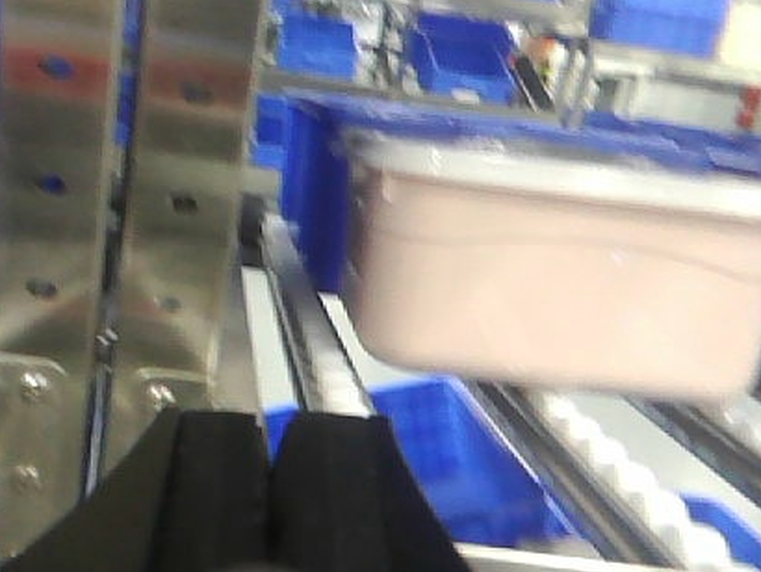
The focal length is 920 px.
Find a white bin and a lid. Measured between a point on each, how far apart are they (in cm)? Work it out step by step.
White bin: at (526, 264), depth: about 58.4 cm
Lid: at (518, 166), depth: about 55.6 cm
Difference across the image: about 6.0 cm
Depth difference = 58.4 - 55.6 = 2.8 cm
Distance = sqrt(difference across the image^2 + depth difference^2) = sqrt(6.0^2 + 2.8^2) = 6.6 cm
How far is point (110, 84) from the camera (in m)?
0.368
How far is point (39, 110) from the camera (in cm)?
37.0
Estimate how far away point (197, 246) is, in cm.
40.5
